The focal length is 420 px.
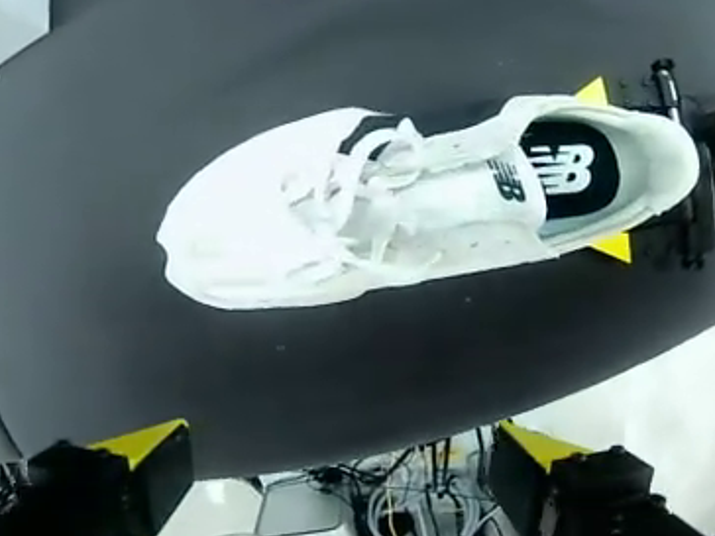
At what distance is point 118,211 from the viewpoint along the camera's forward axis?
0.835 feet

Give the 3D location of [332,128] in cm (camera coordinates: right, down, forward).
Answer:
(-1.2, -7.3, 20.7)

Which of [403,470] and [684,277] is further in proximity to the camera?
[403,470]

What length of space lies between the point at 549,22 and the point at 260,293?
28.1 centimetres

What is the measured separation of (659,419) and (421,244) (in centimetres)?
162.2

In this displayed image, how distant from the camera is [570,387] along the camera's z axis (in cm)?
29.0

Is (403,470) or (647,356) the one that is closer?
(647,356)

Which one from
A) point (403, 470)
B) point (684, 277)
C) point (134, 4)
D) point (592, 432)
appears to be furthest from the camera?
point (592, 432)

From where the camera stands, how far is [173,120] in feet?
0.813

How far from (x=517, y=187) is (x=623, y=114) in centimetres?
7.7

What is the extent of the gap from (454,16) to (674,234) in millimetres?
214

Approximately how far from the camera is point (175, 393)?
27.7cm

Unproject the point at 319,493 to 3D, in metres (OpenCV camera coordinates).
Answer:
(-0.090, 0.561, 0.919)

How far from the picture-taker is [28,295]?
26.0 centimetres

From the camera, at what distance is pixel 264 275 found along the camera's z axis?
0.199 metres

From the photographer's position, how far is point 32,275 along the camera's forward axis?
25.7cm

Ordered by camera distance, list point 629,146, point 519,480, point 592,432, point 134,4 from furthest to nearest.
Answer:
point 592,432
point 134,4
point 629,146
point 519,480

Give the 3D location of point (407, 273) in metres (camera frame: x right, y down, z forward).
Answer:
(0.023, 0.003, 0.187)

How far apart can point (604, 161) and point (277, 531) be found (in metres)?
0.960

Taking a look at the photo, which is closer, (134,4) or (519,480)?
(519,480)

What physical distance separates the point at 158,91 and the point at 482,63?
22.3cm

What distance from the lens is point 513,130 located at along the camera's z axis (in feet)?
0.548

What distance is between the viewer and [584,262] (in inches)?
10.83
